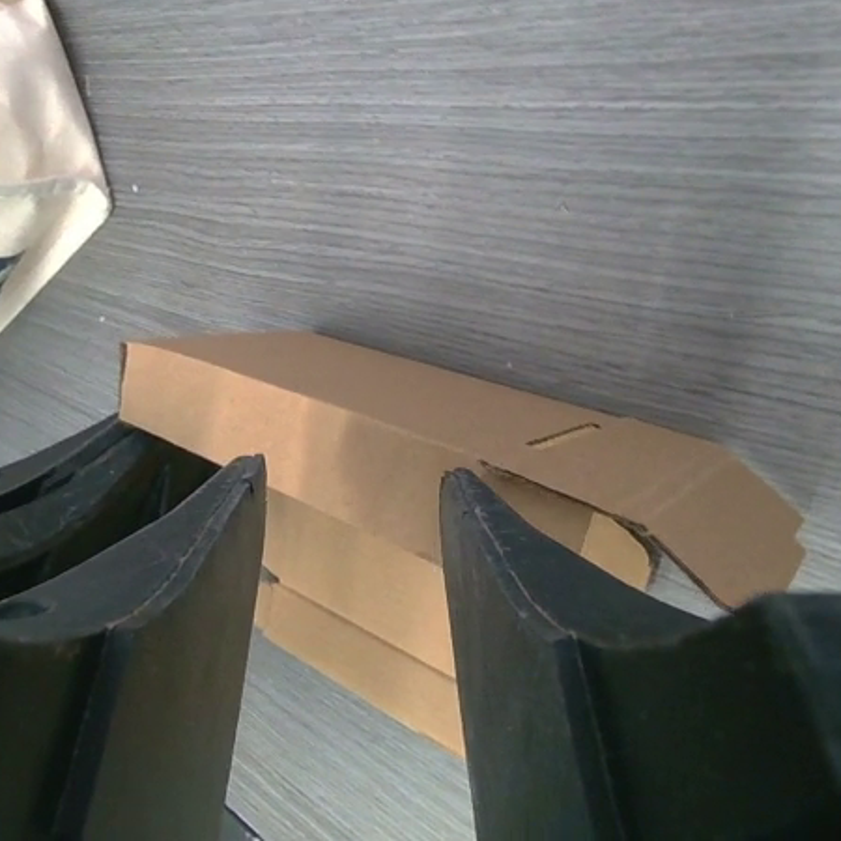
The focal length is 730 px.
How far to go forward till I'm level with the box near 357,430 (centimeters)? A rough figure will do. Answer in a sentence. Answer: The approach depth from the fingertips to the box near 357,430 is about 2 cm.
